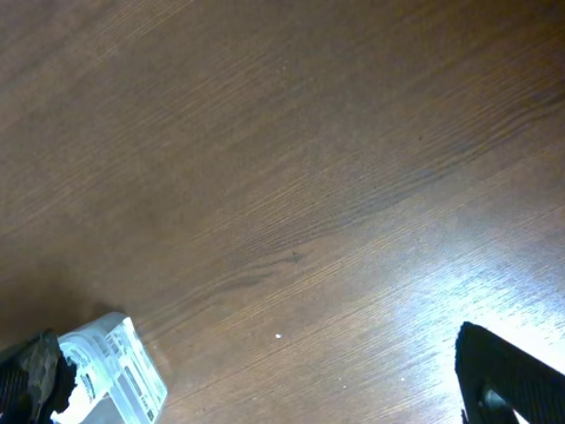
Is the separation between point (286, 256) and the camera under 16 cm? no
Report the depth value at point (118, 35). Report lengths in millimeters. 375
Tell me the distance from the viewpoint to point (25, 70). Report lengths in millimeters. 375
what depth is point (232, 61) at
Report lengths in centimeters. 38.0
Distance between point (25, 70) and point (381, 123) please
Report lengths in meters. 0.374
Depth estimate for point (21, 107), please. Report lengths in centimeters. 37.7
